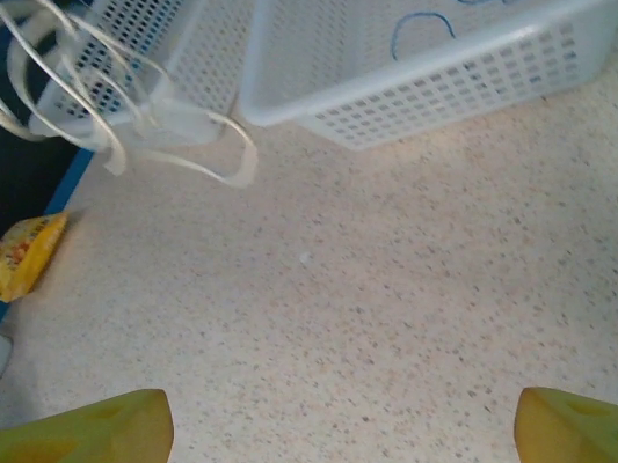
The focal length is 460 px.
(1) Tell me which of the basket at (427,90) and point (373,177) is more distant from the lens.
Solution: Farther: point (373,177)
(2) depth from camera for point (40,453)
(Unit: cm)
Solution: The camera is 7.5 cm from point (40,453).
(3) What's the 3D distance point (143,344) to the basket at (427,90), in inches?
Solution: It comes to 13.5 in.
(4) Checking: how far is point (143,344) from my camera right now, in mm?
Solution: The depth is 441 mm.
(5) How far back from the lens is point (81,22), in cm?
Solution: About 60.0 cm from the camera.
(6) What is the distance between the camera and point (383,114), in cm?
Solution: Around 31.4 cm.
